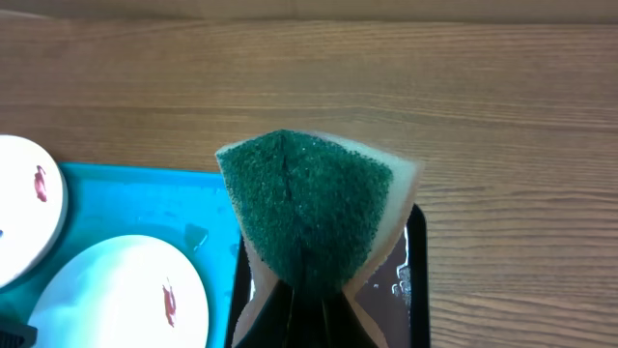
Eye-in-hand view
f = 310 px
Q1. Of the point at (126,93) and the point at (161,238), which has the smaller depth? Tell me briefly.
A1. The point at (161,238) is the nearer one.

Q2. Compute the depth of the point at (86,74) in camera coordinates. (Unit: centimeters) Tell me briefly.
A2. The point at (86,74) sits about 46.2 centimetres away.

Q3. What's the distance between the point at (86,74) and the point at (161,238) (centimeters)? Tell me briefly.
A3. I'd say 29.1 centimetres.

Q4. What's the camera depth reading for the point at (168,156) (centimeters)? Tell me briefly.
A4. About 40.4 centimetres from the camera.

